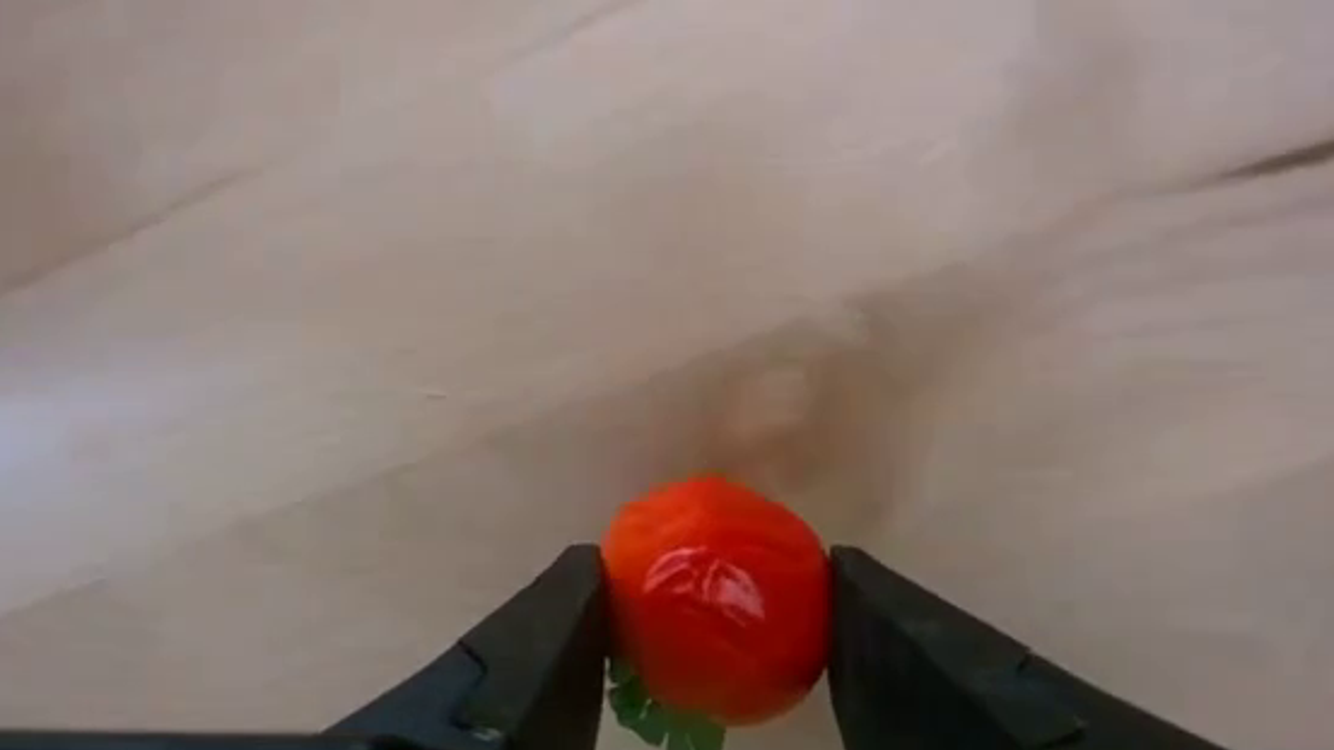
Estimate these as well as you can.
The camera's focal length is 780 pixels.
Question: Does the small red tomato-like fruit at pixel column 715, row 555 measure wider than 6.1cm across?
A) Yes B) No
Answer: B)

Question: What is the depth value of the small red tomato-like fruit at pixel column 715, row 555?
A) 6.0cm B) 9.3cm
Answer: B)

